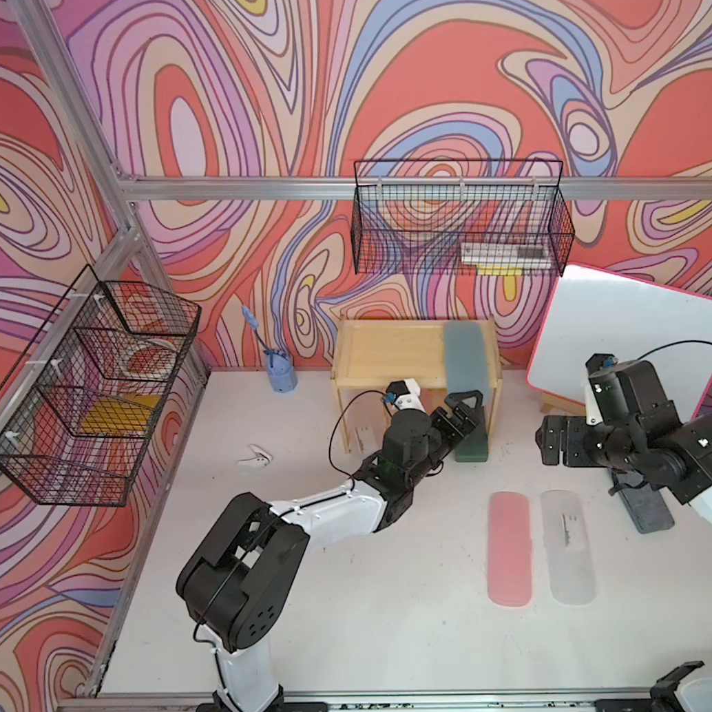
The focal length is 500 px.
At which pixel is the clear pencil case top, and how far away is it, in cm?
(569, 558), 92.4 cm
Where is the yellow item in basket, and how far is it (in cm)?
(122, 416), 73.2 cm
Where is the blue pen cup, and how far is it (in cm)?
(281, 366), 113.0 cm
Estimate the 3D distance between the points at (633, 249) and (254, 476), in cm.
91.5
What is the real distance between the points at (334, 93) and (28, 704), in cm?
102.7
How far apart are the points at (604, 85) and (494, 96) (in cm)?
18.1
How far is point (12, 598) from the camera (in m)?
0.693
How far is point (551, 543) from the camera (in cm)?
93.9
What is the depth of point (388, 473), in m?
0.724
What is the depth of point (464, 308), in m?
1.146
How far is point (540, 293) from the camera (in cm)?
111.9
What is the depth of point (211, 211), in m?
0.960
